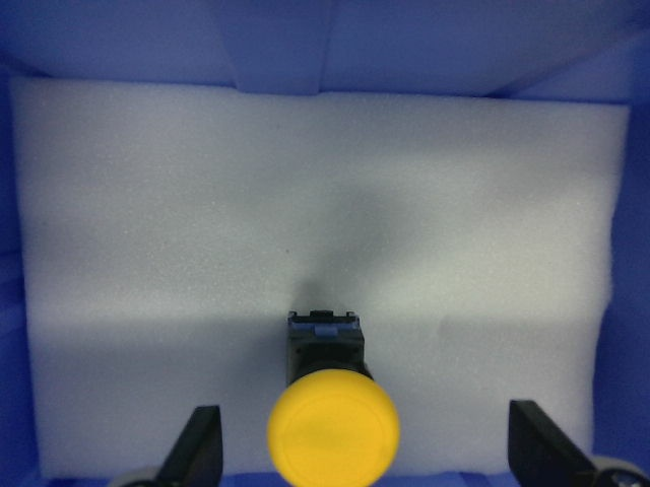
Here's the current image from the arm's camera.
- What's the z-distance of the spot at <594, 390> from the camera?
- 244 mm
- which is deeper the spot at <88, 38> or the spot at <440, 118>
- the spot at <440, 118>
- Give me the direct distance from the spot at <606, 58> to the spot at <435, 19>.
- 72 mm
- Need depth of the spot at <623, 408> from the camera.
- 226 mm
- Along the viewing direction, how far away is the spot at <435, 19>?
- 134 mm
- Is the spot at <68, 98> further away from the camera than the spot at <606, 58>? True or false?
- true
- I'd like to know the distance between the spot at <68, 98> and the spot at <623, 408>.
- 294 mm
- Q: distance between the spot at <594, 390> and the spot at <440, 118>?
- 161 mm
